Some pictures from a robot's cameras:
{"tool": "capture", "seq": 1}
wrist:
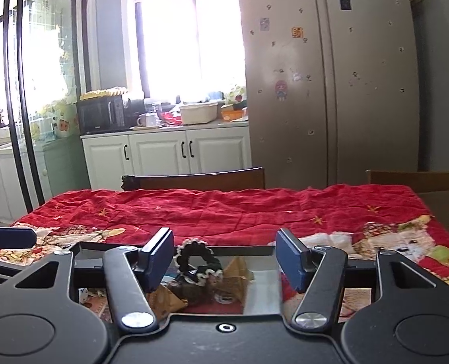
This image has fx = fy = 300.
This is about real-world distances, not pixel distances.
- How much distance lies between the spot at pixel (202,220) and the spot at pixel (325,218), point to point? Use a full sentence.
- The direct distance between the spot at pixel (202,220) and the spot at pixel (325,218) works out to 23.9 centimetres.
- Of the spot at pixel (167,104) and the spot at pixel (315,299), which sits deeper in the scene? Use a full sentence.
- Seen from the camera, of the spot at pixel (167,104) and the spot at pixel (315,299) the further one is the spot at pixel (167,104).
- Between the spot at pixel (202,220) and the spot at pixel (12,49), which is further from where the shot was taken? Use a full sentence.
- When the spot at pixel (12,49) and the spot at pixel (202,220) are compared by camera distance, the farther is the spot at pixel (12,49).
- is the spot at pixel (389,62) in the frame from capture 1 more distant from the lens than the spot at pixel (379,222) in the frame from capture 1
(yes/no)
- Yes
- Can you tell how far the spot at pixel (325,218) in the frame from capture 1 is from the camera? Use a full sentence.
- Looking through the camera, the spot at pixel (325,218) in the frame from capture 1 is about 53.8 centimetres away.
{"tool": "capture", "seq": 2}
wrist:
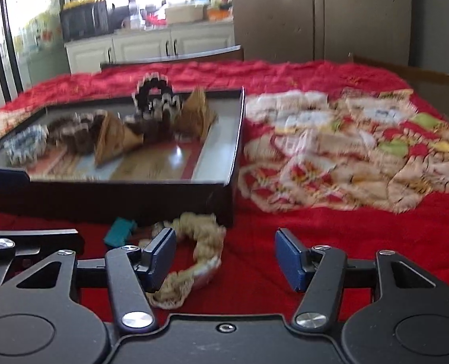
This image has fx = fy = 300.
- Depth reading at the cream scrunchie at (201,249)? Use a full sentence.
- The cream scrunchie at (201,249) appears at a camera distance of 17.9 centimetres.
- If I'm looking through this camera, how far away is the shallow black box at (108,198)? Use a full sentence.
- The shallow black box at (108,198) lies at roughly 20.9 centimetres from the camera.
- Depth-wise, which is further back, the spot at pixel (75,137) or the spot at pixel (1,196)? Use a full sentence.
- Between the spot at pixel (75,137) and the spot at pixel (1,196), the one lying at greater depth is the spot at pixel (75,137).
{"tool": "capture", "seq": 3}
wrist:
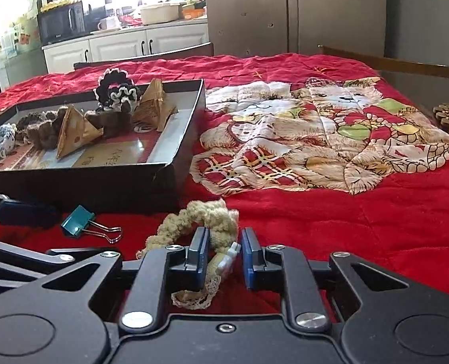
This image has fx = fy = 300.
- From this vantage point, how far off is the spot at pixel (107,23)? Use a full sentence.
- In camera coordinates, the spot at pixel (107,23) has a depth of 177.9 centimetres.
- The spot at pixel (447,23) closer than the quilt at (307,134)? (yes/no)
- No
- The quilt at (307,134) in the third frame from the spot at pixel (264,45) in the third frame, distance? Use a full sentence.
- Going straight from the quilt at (307,134) in the third frame to the spot at pixel (264,45) in the third frame covers 121.8 centimetres.
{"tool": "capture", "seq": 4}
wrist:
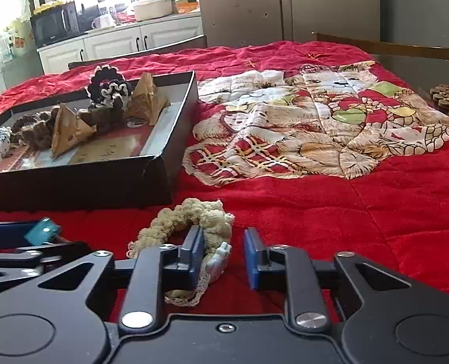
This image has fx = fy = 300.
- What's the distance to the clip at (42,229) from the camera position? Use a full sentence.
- Measured from the camera, the clip at (42,229) is 17.4 centimetres away.
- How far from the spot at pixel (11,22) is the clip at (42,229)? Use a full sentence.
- The clip at (42,229) and the spot at pixel (11,22) sit about 241.9 centimetres from each other.
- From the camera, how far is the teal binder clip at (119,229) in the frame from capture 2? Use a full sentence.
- The distance between the lens and the teal binder clip at (119,229) in the frame from capture 2 is 21.1 centimetres.
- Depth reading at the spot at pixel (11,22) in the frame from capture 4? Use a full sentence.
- From where the picture was taken, the spot at pixel (11,22) in the frame from capture 4 is about 158.4 centimetres away.
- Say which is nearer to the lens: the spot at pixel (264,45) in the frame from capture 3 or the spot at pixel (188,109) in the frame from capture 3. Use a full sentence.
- Comparing the spot at pixel (264,45) in the frame from capture 3 and the spot at pixel (188,109) in the frame from capture 3, the smaller distance from the camera belongs to the spot at pixel (188,109) in the frame from capture 3.
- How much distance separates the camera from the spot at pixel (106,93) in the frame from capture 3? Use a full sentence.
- From where the picture was taken, the spot at pixel (106,93) in the frame from capture 3 is about 32.3 centimetres away.
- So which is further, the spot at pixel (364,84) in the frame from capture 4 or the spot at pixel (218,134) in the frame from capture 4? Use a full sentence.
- Of the spot at pixel (364,84) in the frame from capture 4 and the spot at pixel (218,134) in the frame from capture 4, the one with the larger depth is the spot at pixel (364,84) in the frame from capture 4.
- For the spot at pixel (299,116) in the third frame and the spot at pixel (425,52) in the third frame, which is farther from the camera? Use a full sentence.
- Checking the spot at pixel (299,116) in the third frame against the spot at pixel (425,52) in the third frame, the farther from the camera turns out to be the spot at pixel (425,52) in the third frame.
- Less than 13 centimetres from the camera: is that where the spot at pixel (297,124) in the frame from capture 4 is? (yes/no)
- No
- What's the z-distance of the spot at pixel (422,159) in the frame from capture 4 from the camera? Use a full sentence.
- Looking through the camera, the spot at pixel (422,159) in the frame from capture 4 is about 21.6 centimetres away.
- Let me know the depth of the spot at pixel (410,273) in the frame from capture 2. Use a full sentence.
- Seen from the camera, the spot at pixel (410,273) in the frame from capture 2 lies at a depth of 7.4 centimetres.
